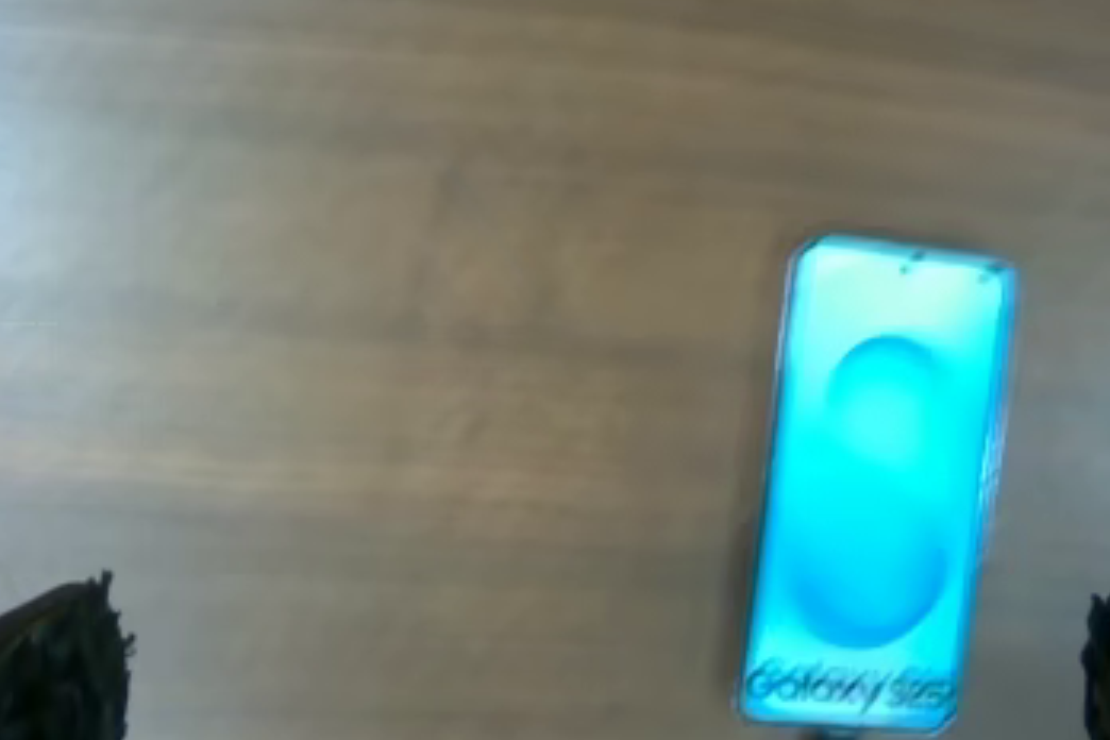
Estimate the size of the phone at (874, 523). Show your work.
True size ≈ 14.6 cm
Edge pixels: (849, 726), (908, 248)
Apparent size = √((908 - 849)² + (726 - 248)²) = 482 px
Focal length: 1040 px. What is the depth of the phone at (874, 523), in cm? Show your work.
Distance from the camera = focal length · true size / apparent size = 1040 · 14.6 / 482 = 31.5 cm
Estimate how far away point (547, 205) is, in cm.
30.2
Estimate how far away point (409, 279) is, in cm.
29.5
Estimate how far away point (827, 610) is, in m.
0.310
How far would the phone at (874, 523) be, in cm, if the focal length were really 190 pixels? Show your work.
Distance from the camera = focal length · true size / apparent size = 190 · 14.6 / 482 = 5.8 cm
